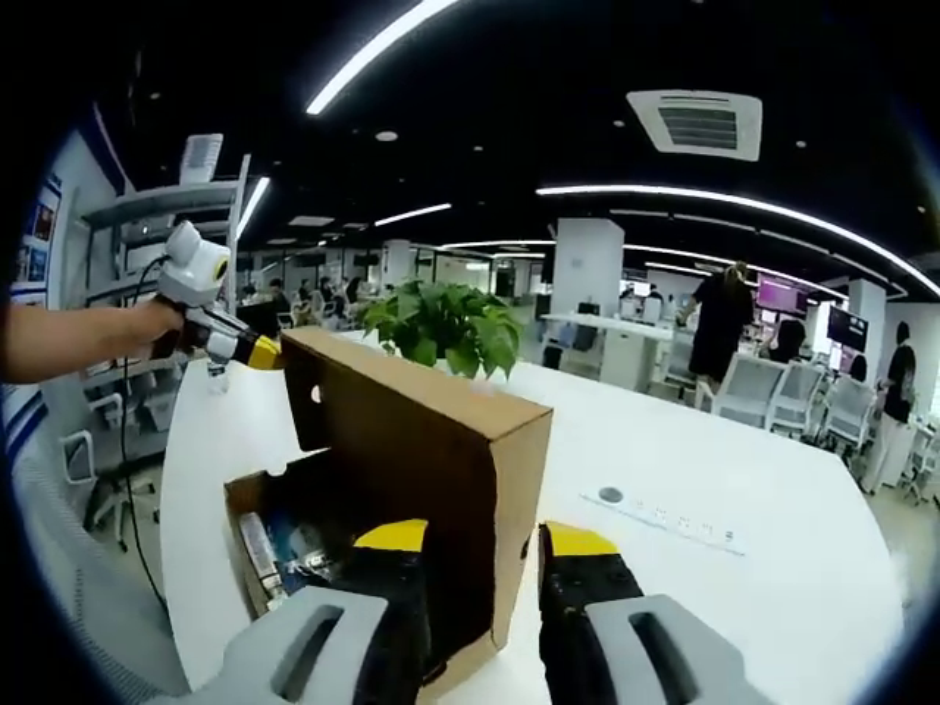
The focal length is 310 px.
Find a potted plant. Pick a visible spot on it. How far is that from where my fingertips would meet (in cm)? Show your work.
Where the fingertips would meet: pixel (510, 504), depth ~ 12.8 cm
Potted plant: pixel (458, 323), depth ~ 63.4 cm
Ahead = object depth - fingertip depth = 63.4 - 12.8 = 50.6 cm
Right of the fingertips ~ -6.3 cm
Down from the fingertips ~ -16.6 cm
Straight-line distance = sqrt(ahead**2 + right**2 + down**2) = sqrt(50.6**2 + (-6.3)**2 + (-16.6)**2) = 53.6 cm
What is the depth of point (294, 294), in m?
5.202
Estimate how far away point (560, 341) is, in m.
4.797
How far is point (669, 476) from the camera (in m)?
0.475
